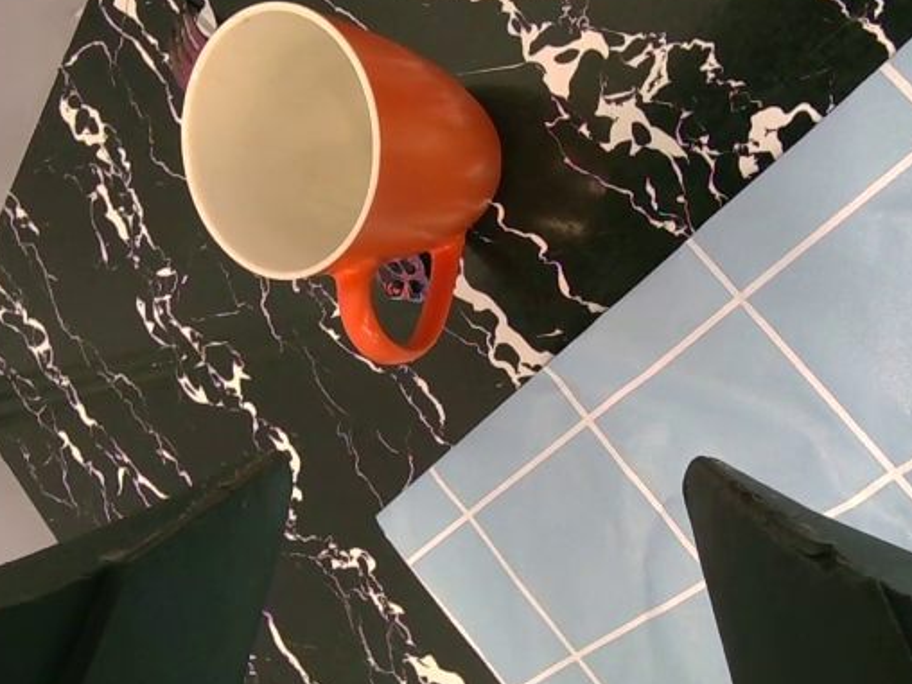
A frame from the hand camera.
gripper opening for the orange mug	11.5 cm.
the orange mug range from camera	28.9 cm.
